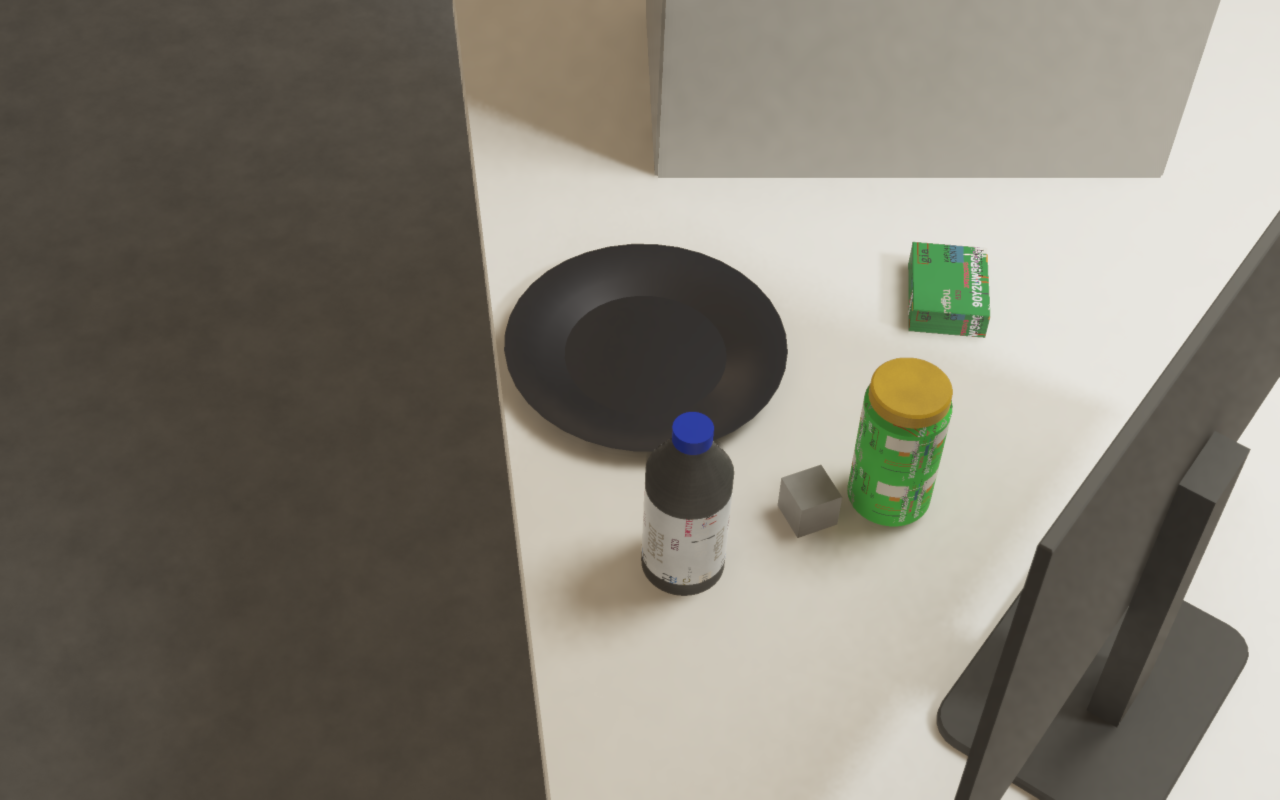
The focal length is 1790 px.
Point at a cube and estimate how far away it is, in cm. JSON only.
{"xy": [809, 501], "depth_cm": 141.8}
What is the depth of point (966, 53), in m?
1.615
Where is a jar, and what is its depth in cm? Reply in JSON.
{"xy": [900, 441], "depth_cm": 136.3}
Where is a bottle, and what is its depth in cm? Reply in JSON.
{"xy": [686, 509], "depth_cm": 131.6}
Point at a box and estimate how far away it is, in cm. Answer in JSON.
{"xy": [948, 289], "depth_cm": 158.8}
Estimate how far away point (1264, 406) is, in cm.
154.6
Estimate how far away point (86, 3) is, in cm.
299.0
